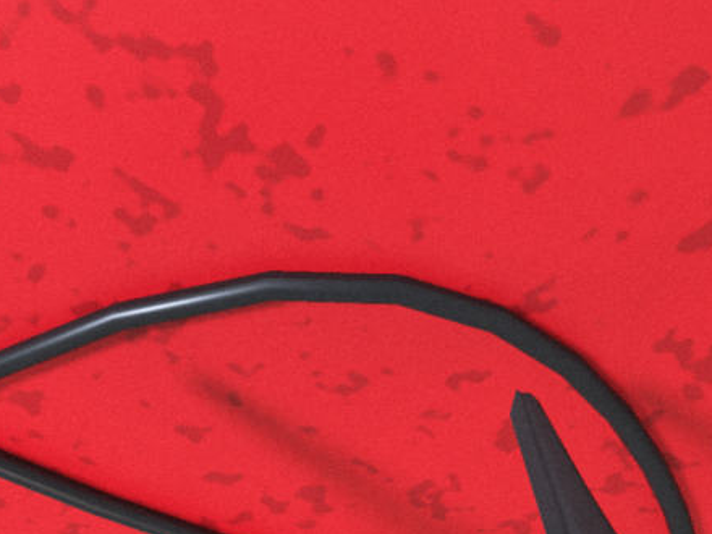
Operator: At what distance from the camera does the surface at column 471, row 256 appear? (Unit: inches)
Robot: 5.4 in
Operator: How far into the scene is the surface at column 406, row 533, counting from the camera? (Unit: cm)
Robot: 18.9 cm
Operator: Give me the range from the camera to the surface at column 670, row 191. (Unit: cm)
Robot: 12.8 cm
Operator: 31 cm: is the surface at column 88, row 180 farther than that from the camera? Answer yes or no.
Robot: No
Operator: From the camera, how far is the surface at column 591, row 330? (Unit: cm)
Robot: 14.8 cm
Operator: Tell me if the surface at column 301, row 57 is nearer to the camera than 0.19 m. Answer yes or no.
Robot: Yes
